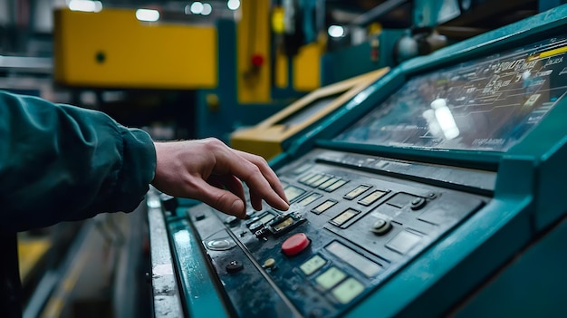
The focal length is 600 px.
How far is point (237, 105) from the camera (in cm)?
514.7
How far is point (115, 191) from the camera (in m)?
1.843
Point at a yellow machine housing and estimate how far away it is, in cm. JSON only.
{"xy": [132, 52], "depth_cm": 478.6}
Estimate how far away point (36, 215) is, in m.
1.709
